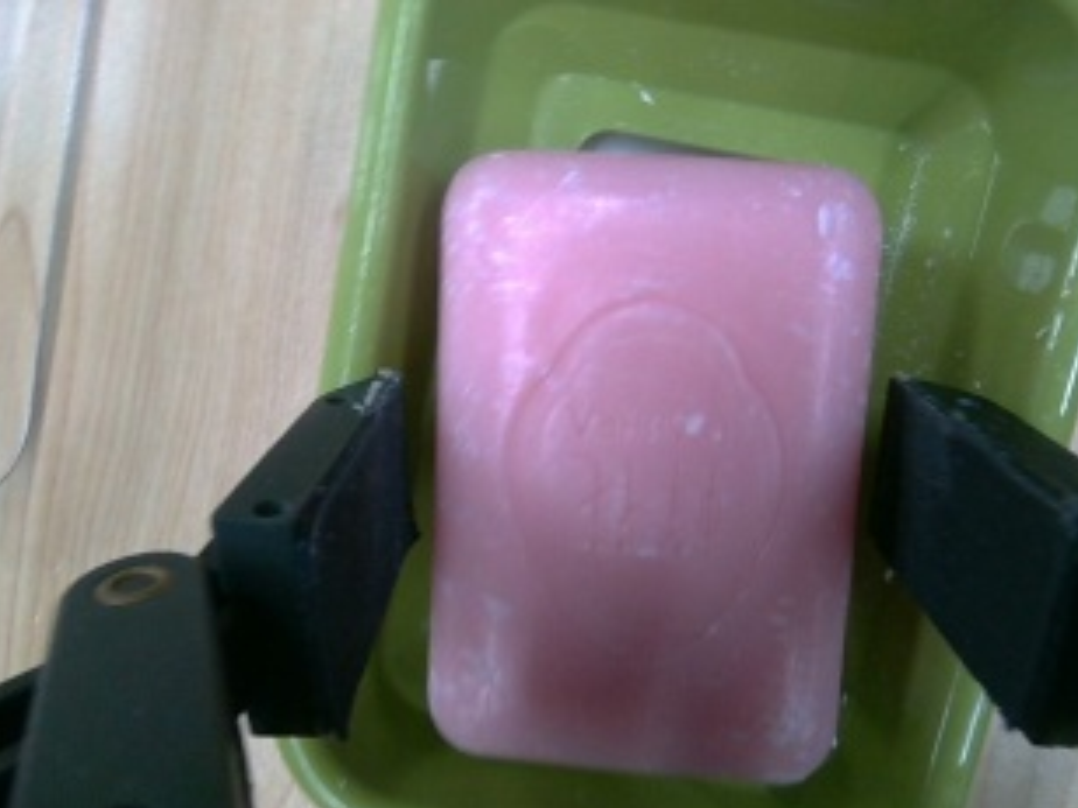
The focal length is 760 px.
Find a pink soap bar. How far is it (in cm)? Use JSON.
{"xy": [663, 278], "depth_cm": 7.9}
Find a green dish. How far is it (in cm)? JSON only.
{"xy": [978, 99], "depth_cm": 10.5}
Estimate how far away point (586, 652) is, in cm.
8.5
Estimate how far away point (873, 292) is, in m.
0.080
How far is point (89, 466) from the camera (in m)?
0.141
